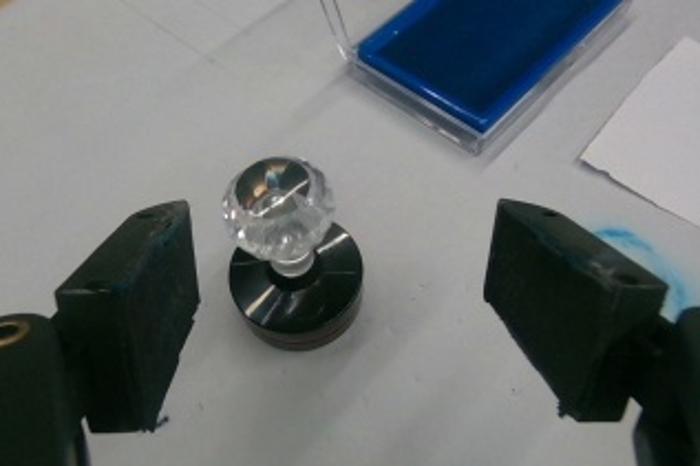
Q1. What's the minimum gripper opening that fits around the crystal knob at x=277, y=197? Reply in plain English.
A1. 32 mm, roughly.

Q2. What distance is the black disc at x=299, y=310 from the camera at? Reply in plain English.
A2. Maybe 177 mm.

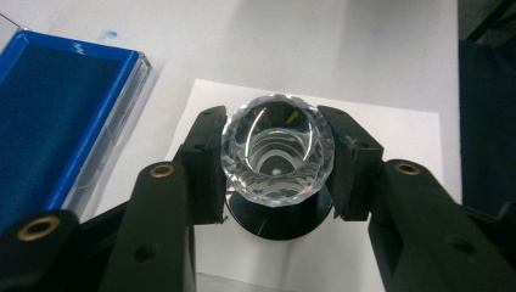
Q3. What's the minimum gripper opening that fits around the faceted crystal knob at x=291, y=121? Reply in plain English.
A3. 37 mm, roughly.

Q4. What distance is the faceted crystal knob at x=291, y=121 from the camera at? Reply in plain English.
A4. Maybe 88 mm.

